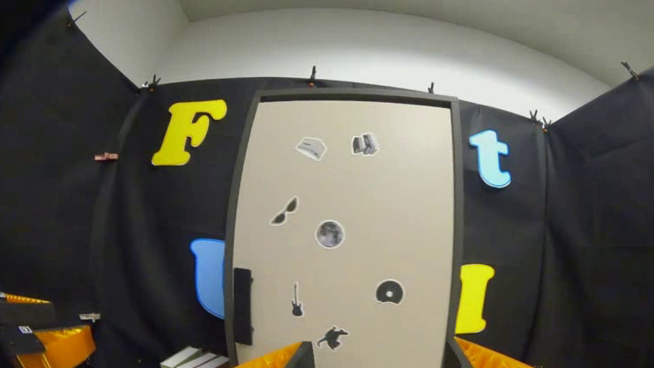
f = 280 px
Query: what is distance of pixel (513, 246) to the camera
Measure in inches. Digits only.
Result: 33.9
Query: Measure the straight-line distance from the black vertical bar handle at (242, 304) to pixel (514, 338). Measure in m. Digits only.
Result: 1.011
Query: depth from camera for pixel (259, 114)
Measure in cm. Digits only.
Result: 50.9
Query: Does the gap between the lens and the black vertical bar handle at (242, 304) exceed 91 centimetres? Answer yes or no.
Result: No.
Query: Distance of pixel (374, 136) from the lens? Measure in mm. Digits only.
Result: 465
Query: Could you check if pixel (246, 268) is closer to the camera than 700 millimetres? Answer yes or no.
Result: Yes.
